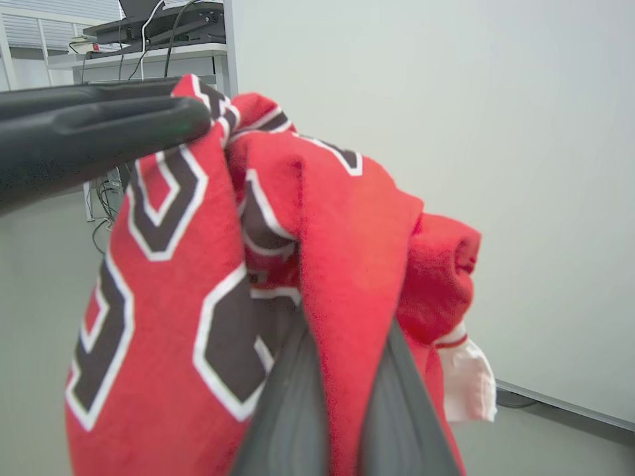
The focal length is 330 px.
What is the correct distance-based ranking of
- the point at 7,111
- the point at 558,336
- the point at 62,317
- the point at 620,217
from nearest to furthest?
the point at 7,111 → the point at 620,217 → the point at 558,336 → the point at 62,317

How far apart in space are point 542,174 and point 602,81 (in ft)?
0.505

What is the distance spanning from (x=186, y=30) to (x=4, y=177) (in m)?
1.128

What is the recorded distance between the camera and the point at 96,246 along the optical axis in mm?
1559

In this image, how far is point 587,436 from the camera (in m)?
0.612

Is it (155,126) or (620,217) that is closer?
(155,126)

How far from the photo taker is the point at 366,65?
0.605 metres

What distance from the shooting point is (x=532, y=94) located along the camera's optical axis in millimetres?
476

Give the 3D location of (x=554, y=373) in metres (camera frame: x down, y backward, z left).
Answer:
(0.271, -0.599, -0.471)

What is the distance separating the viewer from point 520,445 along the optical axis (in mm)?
610

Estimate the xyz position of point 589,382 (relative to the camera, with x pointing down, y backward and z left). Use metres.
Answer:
(0.280, -0.568, -0.522)

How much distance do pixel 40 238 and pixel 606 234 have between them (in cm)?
219.3

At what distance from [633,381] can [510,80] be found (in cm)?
58.3

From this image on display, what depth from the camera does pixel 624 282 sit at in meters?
0.487

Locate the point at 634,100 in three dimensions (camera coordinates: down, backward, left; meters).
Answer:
(-0.198, -0.408, -0.452)

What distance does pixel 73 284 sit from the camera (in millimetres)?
1258

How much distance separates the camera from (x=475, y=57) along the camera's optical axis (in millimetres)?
503

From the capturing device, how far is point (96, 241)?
5.255ft

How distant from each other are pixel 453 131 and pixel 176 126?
577mm

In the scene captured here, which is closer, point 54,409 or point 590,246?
point 590,246

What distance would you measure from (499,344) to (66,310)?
4.209 feet

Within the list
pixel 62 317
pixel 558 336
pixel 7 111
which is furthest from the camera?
pixel 62 317

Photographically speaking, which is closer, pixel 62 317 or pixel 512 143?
pixel 512 143
